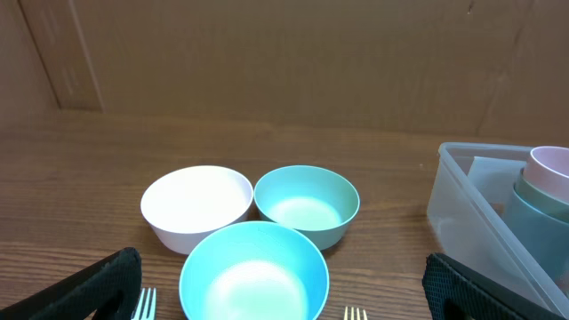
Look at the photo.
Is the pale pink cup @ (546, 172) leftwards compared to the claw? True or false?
False.
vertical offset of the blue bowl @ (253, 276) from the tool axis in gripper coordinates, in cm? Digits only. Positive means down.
15.1
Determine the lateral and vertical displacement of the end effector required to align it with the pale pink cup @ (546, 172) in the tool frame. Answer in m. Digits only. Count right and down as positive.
0.224, 0.044
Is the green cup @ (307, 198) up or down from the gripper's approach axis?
down
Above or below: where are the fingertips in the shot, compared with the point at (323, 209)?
Below.
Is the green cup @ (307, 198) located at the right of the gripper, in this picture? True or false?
True.
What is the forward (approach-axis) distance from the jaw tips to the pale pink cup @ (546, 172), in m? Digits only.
0.146
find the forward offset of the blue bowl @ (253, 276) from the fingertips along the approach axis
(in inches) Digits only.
5.1
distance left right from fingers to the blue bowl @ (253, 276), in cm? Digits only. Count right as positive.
-3.0
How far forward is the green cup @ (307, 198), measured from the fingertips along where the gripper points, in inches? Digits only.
10.0
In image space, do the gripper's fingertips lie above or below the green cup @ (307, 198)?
Below.
